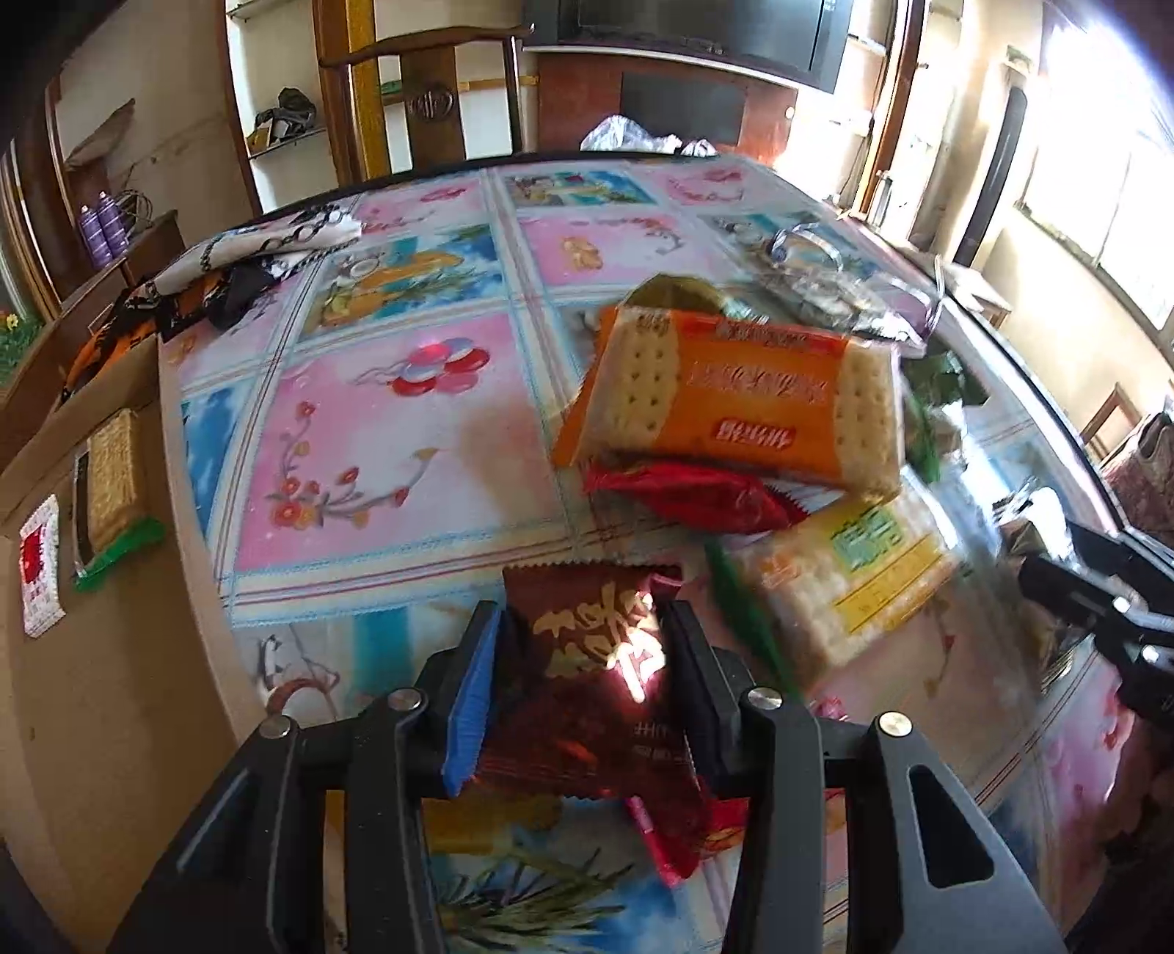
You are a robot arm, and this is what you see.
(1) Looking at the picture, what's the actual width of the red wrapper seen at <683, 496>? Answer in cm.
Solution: Approximately 2 cm.
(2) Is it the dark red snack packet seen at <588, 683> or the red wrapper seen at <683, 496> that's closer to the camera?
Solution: The dark red snack packet.
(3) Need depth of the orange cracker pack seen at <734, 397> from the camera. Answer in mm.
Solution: Approximately 139 mm.
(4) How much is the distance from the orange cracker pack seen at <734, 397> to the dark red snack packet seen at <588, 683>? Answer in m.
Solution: Approximately 0.10 m.
